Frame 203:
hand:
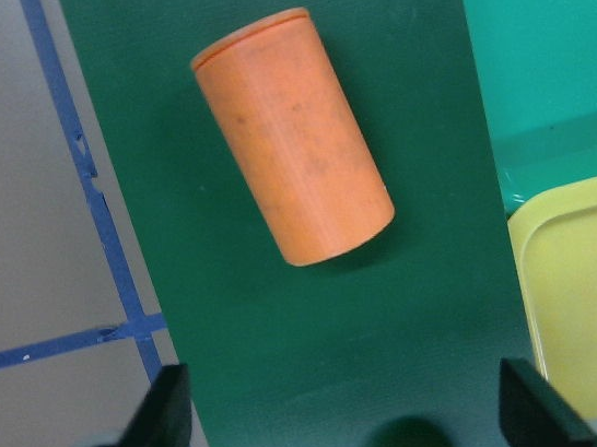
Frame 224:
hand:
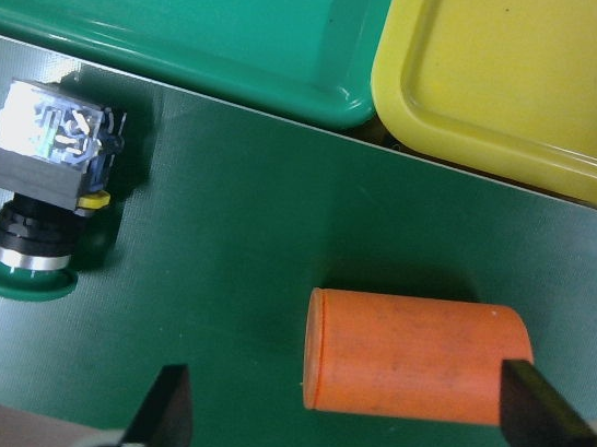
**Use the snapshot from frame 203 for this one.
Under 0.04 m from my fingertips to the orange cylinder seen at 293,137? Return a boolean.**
false

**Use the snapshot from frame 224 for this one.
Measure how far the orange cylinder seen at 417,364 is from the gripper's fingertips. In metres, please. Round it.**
My estimate: 0.03 m.

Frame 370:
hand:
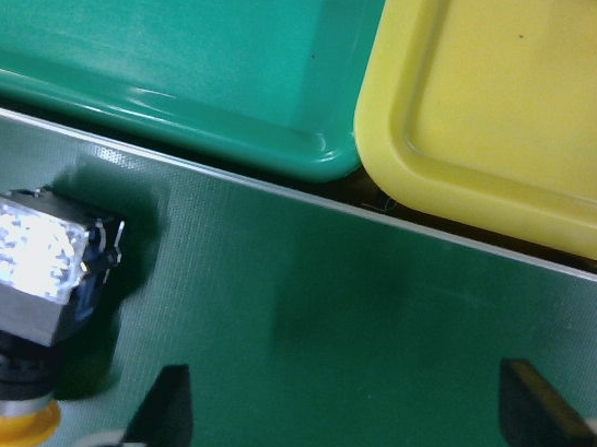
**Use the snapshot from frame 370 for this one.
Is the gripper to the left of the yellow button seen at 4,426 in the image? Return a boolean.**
false

